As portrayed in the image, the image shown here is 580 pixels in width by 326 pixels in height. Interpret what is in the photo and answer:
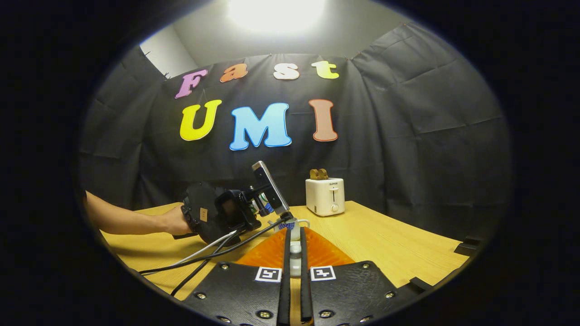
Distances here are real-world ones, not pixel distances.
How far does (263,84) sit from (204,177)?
823 millimetres

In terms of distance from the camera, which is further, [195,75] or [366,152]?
[195,75]

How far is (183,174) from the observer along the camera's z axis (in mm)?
750

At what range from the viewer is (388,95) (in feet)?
1.936

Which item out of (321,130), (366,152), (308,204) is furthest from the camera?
(321,130)

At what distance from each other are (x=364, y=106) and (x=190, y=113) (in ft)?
3.915

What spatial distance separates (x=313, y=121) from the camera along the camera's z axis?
823 millimetres

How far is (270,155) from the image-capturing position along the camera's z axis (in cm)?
79.3

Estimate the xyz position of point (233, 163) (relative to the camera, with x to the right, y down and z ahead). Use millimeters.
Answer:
(-332, -24, 784)

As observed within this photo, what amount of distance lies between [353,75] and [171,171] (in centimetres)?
154.3

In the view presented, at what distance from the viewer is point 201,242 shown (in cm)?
29.3

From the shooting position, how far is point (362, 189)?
73.2 cm

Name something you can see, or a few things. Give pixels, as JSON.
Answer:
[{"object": "lid", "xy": [295, 259]}]

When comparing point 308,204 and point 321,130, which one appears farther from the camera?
point 321,130

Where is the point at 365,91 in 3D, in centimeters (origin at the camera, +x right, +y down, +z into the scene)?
(50.6, -58.6, 75.8)

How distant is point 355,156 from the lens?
2.552ft

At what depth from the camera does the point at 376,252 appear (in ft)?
0.691

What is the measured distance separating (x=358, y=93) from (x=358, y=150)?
47.1 cm
